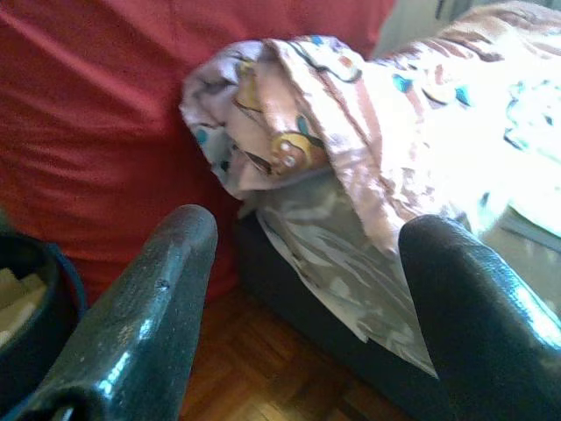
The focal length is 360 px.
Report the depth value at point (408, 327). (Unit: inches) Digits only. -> 20.3
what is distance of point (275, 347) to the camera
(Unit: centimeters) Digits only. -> 79.0
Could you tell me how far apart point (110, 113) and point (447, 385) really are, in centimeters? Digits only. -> 57.2
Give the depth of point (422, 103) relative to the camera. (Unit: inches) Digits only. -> 22.2
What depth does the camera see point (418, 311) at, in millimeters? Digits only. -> 93
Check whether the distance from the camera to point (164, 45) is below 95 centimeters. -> Yes.
